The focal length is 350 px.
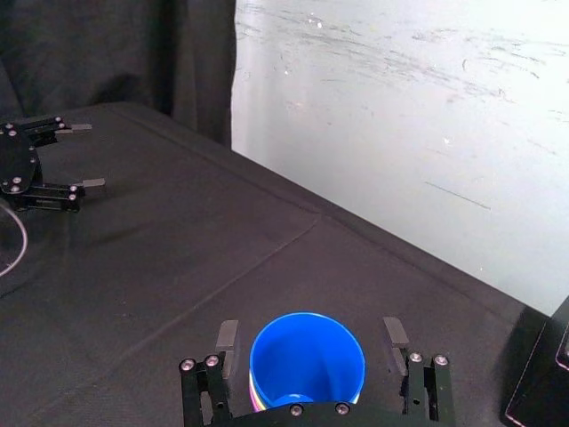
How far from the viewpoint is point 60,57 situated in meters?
0.67

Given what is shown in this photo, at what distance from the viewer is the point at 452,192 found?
0.64 m

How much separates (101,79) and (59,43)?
0.09 meters

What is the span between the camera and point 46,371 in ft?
0.93

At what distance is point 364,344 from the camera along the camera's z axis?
0.32 meters

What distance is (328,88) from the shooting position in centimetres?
74.2

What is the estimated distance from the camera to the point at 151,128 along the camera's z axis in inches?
26.38

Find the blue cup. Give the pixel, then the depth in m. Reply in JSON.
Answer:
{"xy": [307, 364], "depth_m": 0.240}

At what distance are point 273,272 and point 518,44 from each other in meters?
0.47

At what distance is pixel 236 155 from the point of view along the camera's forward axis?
607 mm

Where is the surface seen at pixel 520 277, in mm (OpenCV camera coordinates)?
(409, 104, 610)

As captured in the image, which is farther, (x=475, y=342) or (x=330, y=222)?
(x=330, y=222)

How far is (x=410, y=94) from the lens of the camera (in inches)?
24.60

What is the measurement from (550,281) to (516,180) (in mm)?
182

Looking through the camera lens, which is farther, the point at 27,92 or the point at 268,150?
the point at 268,150

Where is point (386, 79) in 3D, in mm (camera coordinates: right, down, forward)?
(182, -258, 645)

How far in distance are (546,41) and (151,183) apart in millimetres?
583

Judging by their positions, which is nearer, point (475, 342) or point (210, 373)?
point (210, 373)
